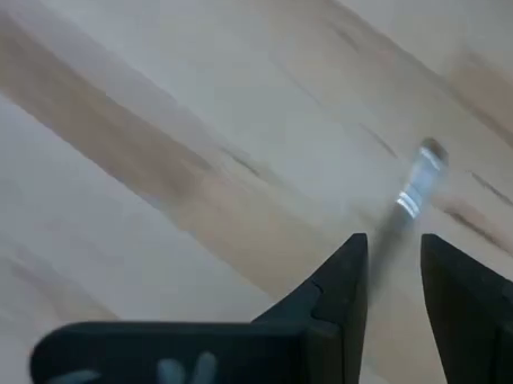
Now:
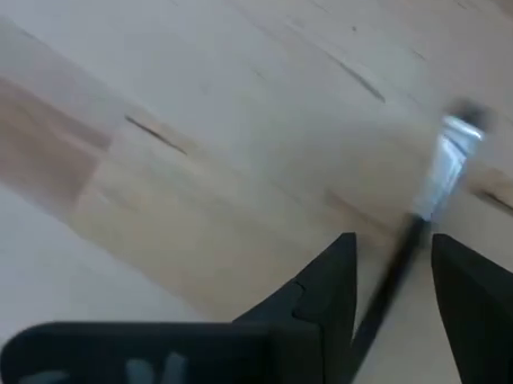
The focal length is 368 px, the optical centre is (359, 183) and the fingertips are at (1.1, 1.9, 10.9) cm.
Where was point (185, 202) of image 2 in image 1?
[261, 211]
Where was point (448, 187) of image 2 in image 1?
[425, 196]
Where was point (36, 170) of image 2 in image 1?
[157, 183]
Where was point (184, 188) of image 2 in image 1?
[261, 201]
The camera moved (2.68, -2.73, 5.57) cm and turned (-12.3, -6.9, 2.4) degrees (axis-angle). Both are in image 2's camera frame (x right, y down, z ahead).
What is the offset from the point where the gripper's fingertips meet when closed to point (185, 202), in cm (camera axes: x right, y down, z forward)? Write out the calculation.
Match in image 1: (261, 211)
Lens distortion: small
Without the rotation = (261, 211) rotated by (12.3, 6.9, -2.4) degrees = (307, 135)
Disparity in x = 307 - 185 = 122 px
Pixels from centre = 307 - 359 = -52 px
Depth = (focal length * move right - pixels from centre * move ahead) / disparity = (368 * 2.68 - (-52) * 5.57) / 122 = (986.24 - (-289.64)) / 122 = 1275.88 / 122 = 10.5 cm
Right of the camera = (x - centre x) * depth / focal length = (185 - 359) * 10.5 / 368 = -5.0 cm
Down from the camera = (y - centre y) * depth / focal length = (202 - 183) * 10.5 / 368 = 0.5 cm
From the fingertips = (right, down, depth) - fingertips = (-5.0, 0.5, 10.5) - (1.1, 1.9, 10.9) = (-6.1, -1.4, -0.4) cm
If I closed now, would that point be between the fingertips? no
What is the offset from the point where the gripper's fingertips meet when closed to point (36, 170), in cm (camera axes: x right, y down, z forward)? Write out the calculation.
Match in image 1: (157, 183)
Lens distortion: small
Without the rotation = (157, 183) rotated by (12.3, 6.9, -2.4) degrees = (207, 112)
Disparity in x = 207 - 36 = 171 px
Pixels from centre = 207 - 359 = -152 px
Depth = (focal length * move right - pixels from centre * move ahead) / disparity = (368 * 2.68 - (-152) * 5.57) / 171 = (986.24 - (-846.64)) / 171 = 1832.88 / 171 = 10.7 cm
Right of the camera = (x - centre x) * depth / focal length = (36 - 359) * 10.7 / 368 = -9.4 cm
Down from the camera = (y - centre y) * depth / focal length = (170 - 183) * 10.7 / 368 = -0.4 cm
From the fingertips = (right, down, depth) - fingertips = (-9.4, -0.4, 10.7) - (1.1, 1.9, 10.9) = (-10.5, -2.3, -0.2) cm
If I closed now, would that point be between the fingertips? no
